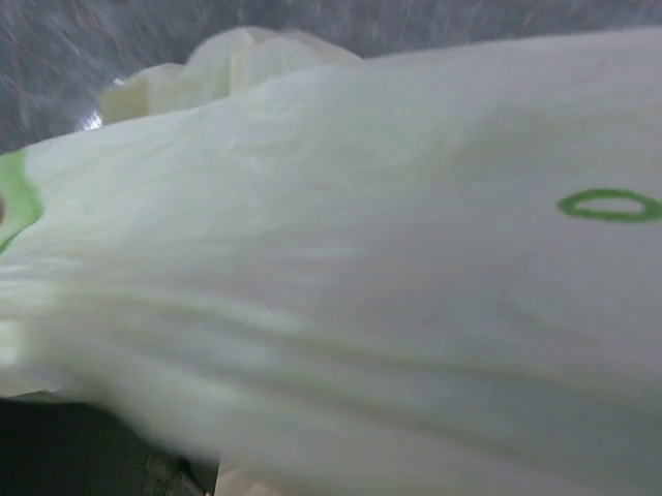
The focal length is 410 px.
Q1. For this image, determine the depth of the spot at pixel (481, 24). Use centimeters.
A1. Approx. 23.2 cm

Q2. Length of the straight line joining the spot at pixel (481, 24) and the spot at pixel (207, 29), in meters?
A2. Approx. 0.154 m

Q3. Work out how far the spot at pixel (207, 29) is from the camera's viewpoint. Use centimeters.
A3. Approx. 20.9 cm

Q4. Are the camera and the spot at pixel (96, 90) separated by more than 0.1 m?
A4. Yes

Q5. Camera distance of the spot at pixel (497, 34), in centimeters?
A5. Approx. 23.5 cm

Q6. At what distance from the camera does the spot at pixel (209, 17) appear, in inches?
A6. Approx. 8.2 in

